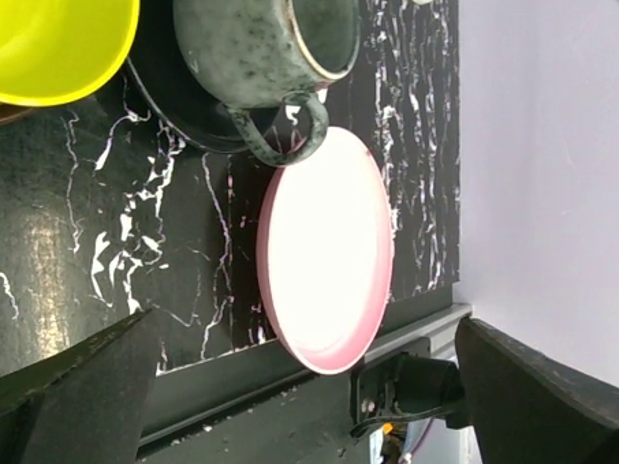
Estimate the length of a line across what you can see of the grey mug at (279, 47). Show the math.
Actual size ≈ 10.3 cm
Edge pixels: (181, 47), (358, 47)
Size in the image = 358 - 181 = 177 px
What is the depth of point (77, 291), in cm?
26.5
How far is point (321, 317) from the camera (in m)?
0.452
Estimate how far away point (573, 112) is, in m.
0.748
